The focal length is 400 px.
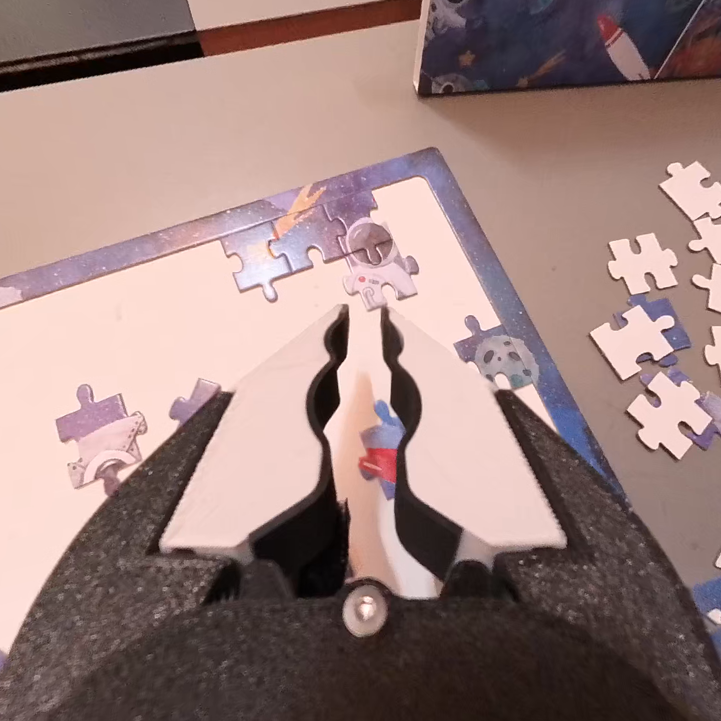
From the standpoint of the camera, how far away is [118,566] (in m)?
0.062

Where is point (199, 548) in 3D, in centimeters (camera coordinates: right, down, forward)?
(-2.5, 2.9, 6.4)

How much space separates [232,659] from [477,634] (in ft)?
0.097

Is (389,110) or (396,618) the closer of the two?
(396,618)

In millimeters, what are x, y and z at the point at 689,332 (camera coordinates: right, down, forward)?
(169, -14, 200)

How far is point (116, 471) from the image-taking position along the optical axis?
0.569 ft

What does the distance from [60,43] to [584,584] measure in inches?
13.23

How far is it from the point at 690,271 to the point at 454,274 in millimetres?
129

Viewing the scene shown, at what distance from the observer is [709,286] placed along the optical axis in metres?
0.205

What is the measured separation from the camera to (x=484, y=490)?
72 mm

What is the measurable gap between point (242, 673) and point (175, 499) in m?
0.032

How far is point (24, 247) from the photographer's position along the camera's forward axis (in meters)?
0.196

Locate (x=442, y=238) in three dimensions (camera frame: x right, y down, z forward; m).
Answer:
(0.044, -0.064, 0.208)

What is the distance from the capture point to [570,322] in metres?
0.199

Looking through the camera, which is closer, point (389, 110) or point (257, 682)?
point (257, 682)

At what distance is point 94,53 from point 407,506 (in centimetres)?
29.9

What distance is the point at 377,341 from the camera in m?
0.193

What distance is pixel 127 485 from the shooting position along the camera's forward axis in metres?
0.075

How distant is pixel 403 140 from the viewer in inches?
8.73

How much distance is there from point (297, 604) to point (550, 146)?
10.22 inches
